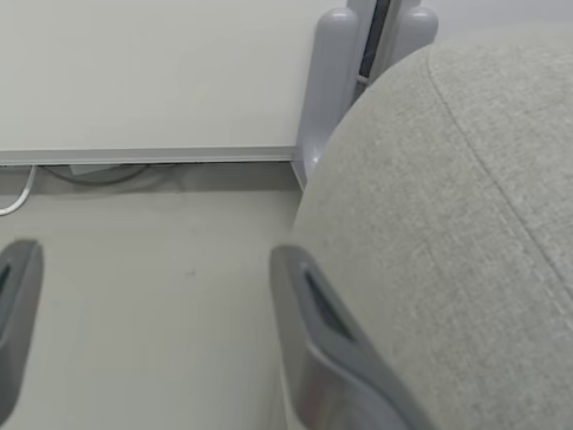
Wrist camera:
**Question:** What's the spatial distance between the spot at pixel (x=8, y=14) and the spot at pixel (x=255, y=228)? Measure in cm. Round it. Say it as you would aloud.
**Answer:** thirty-six centimetres

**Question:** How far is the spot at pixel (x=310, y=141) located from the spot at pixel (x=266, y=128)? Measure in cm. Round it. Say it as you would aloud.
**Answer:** five centimetres

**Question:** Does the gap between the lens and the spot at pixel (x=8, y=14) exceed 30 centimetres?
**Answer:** yes

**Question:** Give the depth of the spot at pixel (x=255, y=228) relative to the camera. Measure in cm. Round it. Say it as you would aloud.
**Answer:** seventy centimetres

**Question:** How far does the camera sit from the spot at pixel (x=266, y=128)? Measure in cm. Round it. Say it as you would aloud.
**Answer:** sixty-seven centimetres

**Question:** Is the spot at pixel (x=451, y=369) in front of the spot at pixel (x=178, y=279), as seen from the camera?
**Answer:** yes

